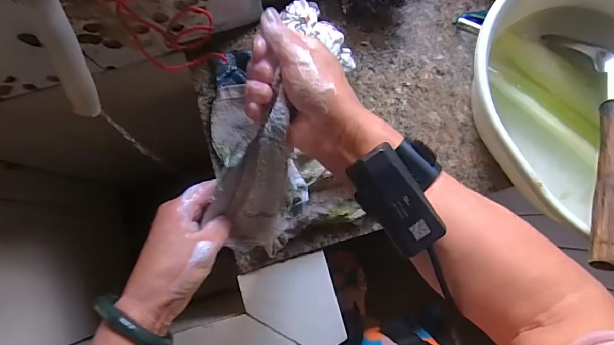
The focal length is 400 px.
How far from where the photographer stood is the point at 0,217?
2.492 ft

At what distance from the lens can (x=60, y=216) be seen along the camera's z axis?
857 mm

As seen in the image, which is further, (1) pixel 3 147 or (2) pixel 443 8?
(1) pixel 3 147

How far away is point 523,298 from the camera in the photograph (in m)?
0.246

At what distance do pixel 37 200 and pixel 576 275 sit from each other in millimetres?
909

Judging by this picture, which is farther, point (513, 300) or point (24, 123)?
point (24, 123)

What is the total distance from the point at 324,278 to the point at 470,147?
0.803 ft

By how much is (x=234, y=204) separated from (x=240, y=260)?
14.0cm

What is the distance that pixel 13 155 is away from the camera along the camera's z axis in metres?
0.745

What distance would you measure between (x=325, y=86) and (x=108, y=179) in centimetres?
77.8

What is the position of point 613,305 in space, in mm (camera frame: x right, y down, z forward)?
(186, 81, 237)

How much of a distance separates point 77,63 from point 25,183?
1.932ft

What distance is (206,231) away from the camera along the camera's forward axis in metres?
0.337

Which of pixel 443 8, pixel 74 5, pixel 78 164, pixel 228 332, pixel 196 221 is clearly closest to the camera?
pixel 196 221

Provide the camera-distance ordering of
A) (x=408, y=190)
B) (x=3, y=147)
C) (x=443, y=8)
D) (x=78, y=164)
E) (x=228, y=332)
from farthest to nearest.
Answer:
(x=78, y=164)
(x=3, y=147)
(x=443, y=8)
(x=228, y=332)
(x=408, y=190)

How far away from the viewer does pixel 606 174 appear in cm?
35.8

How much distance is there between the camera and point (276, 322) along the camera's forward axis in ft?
1.549

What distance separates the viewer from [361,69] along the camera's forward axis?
0.513 m

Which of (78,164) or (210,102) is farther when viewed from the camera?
(78,164)

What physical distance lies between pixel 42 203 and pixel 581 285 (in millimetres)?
915

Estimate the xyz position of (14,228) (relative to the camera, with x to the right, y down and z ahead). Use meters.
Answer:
(-0.569, 0.109, 0.784)

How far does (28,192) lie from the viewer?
79.1 cm

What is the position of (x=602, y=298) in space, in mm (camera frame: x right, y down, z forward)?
(182, 77, 240)
